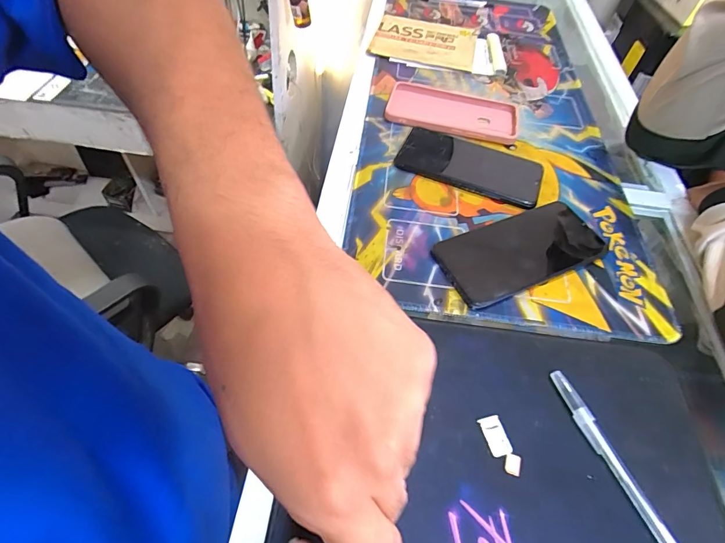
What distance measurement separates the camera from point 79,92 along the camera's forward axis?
90.6 centimetres

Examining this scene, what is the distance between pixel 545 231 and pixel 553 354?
341 mm

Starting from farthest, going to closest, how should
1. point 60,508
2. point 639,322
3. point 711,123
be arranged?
1. point 711,123
2. point 639,322
3. point 60,508

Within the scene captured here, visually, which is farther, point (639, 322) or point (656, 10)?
point (656, 10)

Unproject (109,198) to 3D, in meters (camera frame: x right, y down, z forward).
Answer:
(-0.958, -0.278, 1.493)

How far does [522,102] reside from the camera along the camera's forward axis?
20.77 inches

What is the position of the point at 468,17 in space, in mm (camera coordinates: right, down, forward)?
(177, -424, 658)

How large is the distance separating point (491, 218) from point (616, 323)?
0.473 ft

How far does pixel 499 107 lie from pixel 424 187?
0.625 ft

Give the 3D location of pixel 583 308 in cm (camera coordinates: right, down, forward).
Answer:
(19.3, 3.2, 34.4)

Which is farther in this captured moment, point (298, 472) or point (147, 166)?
point (147, 166)

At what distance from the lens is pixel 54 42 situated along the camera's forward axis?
0.658 ft

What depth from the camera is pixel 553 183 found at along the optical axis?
43.7 cm

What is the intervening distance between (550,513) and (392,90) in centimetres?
47.3

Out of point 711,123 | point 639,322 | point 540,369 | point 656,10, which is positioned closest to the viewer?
point 540,369

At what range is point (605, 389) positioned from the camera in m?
0.30

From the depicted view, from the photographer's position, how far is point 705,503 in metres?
0.26

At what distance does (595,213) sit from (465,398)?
10.25 inches

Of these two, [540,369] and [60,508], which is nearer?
[60,508]

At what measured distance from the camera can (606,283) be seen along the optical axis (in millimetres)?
363

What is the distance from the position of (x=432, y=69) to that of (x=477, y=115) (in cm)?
11.1

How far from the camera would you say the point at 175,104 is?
6.20 inches

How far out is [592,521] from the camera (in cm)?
25.0
